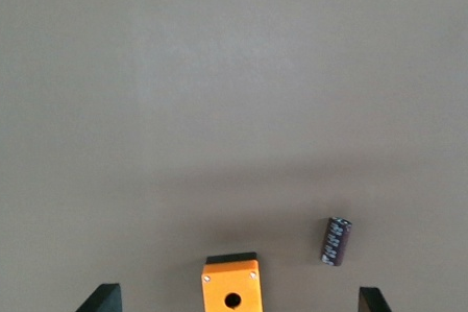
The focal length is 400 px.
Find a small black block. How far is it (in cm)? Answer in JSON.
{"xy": [338, 240], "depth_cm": 55.6}
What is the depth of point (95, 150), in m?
0.541
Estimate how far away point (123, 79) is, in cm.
53.2
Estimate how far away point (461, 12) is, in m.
0.550
